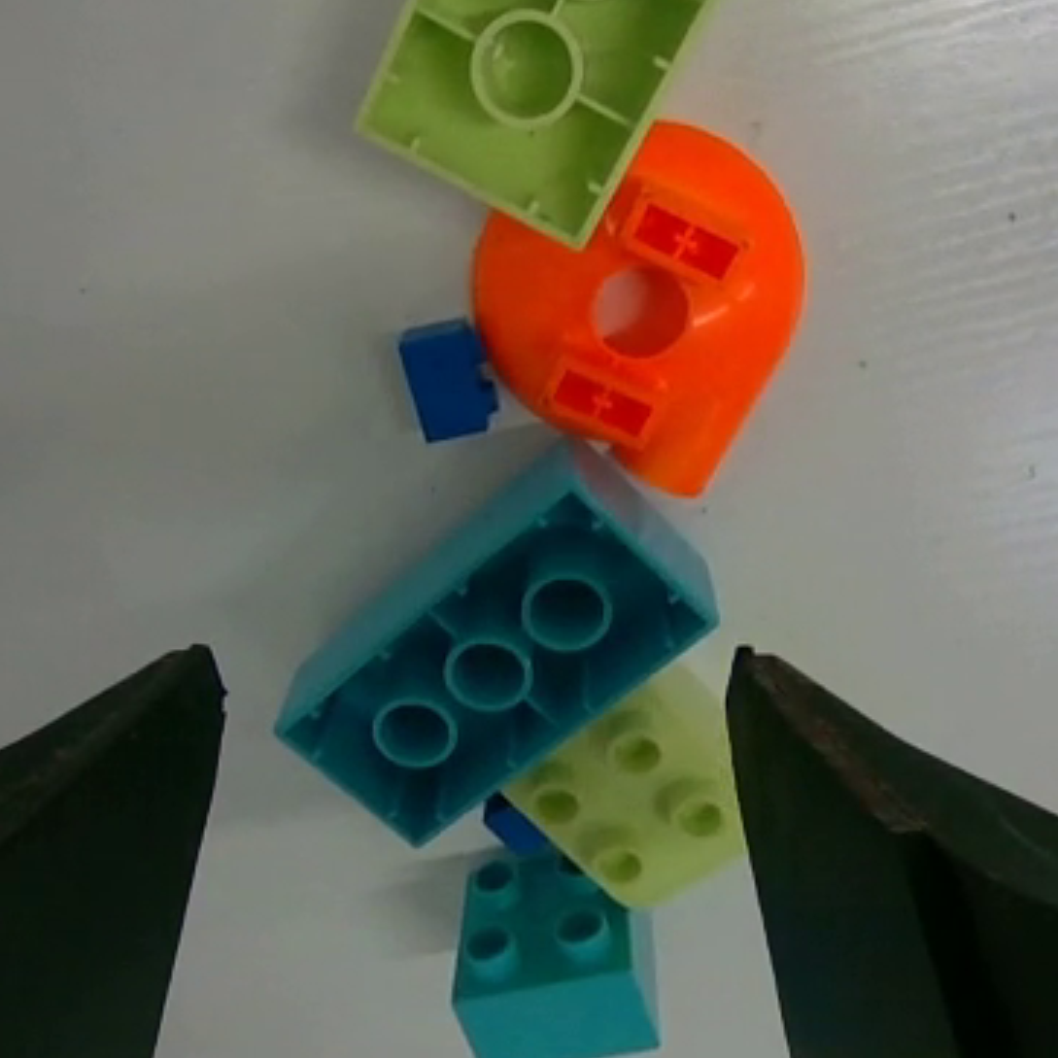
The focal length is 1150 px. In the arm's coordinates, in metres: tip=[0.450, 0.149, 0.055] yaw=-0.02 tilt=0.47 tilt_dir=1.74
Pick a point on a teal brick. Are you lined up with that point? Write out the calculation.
Teal brick: at (494, 689)
Where the gripper would land: (486, 612)
Offset right in the picture ≈ 0.001 m
Offset up in the picture ≈ -0.013 m
Picture right, in the arm's axes = (cos(yaw), sin(yaw)) = (cos(-0.02), sin(-0.02)) = (1.000, -0.020)
Picture up, in the arm's axes = (-sin(yaw), cos(yaw)) = (0.020, 1.000)
Move = offset right · picture right + offset up · picture up = 0.001 · (1.000, -0.020) + (-0.013) · (0.020, 1.000) = (0.001, -0.013) m
New position = tip + move = (0.450, 0.149) + (0.001, -0.013) = (0.451, 0.136) m
Distance to move = √(0.001² + (-0.013)²) = 0.013 m
Lined up (within 0.02 m)? 0.013 < 0.02, so yes
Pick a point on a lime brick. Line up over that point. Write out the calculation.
Lime brick: at (563, 13)
Where the gripper would land: (486, 612)
Offset right in the picture ≈ 0.010 m
Offset up in the picture ≈ 0.079 m
Picture right, in the arm's axes = (cos(yaw), sin(yaw)) = (cos(-0.02), sin(-0.02)) = (1.000, -0.020)
Picture up, in the arm's axes = (-sin(yaw), cos(yaw)) = (0.020, 1.000)
Move = offset right · picture right + offset up · picture up = 0.010 · (1.000, -0.020) + 0.079 · (0.020, 1.000) = (0.012, 0.079) m
New position = tip + move = (0.450, 0.149) + (0.012, 0.079) = (0.462, 0.228) m
Distance to move = √(0.012² + 0.079²) = 0.080 m
Lined up before moving (within 0.02 m)? 0.080 ≥ 0.02, so no
